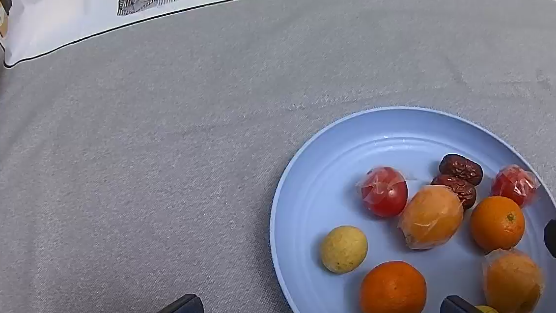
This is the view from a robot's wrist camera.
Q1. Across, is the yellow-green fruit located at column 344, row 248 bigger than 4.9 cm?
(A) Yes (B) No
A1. (B)

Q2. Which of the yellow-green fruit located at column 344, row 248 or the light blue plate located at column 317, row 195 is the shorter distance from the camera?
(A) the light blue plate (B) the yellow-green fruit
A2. (B)

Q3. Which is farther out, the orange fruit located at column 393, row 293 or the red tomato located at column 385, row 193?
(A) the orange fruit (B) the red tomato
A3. (B)

